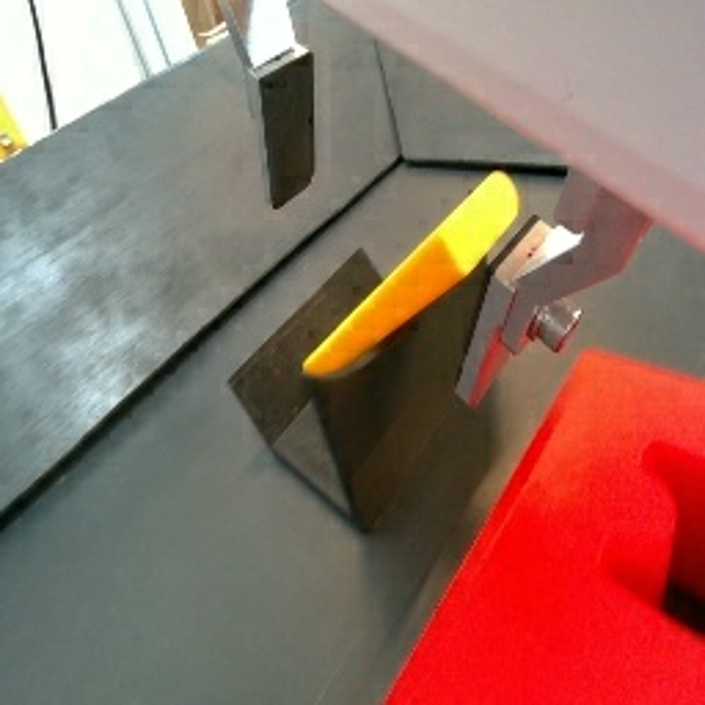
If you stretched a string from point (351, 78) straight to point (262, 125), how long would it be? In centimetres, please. They're about 40.4 centimetres apart.
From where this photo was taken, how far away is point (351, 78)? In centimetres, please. Its depth is about 50.3 centimetres.
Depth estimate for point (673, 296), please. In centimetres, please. It's roughly 23.9 centimetres from the lens.
